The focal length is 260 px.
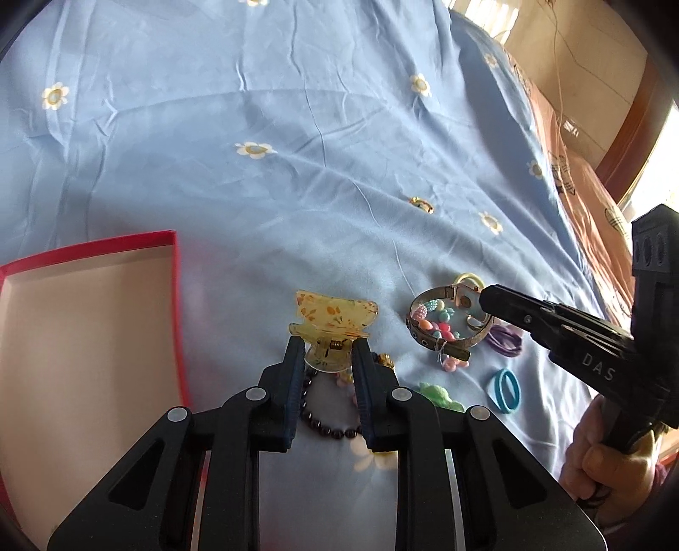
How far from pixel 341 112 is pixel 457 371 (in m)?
0.358

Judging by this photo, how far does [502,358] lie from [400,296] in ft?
0.381

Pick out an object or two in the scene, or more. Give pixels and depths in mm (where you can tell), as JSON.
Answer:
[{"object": "watch", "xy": [441, 311], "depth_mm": 204}, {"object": "green tassel", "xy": [437, 396]}, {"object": "blue hair tie", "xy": [504, 389]}, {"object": "dark bead bracelet", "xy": [326, 429]}, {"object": "open red box", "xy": [85, 331]}]

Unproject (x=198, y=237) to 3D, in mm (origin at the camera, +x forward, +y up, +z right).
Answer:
(191, 33, -104)

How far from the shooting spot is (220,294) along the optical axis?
176mm

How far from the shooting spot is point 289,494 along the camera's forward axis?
11.0 cm

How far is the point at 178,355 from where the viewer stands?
121mm

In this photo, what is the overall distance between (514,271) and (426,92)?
0.348m

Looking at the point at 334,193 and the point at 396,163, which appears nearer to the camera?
the point at 334,193

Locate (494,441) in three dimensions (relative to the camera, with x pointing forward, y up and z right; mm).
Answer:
(53, -47, 48)

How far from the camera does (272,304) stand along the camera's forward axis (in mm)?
180

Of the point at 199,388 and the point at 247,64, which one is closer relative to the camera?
the point at 199,388

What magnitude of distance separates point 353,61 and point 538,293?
1.427 feet

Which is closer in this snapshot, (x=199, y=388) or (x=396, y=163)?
(x=199, y=388)

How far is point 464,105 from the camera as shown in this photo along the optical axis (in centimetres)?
41.6

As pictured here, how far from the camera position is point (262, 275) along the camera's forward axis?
190 mm

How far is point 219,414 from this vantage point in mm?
67

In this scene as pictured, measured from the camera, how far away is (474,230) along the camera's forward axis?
0.295m
